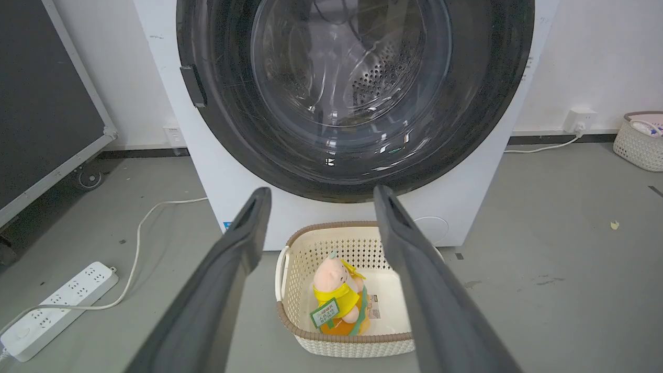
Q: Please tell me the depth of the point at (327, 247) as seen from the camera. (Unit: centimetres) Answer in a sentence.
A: From where the picture was taken, the point at (327, 247) is about 60.0 centimetres away.
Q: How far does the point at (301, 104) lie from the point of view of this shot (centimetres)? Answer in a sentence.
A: The distance from the camera to the point at (301, 104) is 47.0 centimetres.
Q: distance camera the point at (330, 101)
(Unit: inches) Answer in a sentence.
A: The point at (330, 101) is at a depth of 18.6 inches.
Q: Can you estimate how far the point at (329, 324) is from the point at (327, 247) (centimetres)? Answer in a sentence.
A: The vector from the point at (327, 247) to the point at (329, 324) has a length of 17.6 centimetres.
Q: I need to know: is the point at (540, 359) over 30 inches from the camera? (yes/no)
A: No.
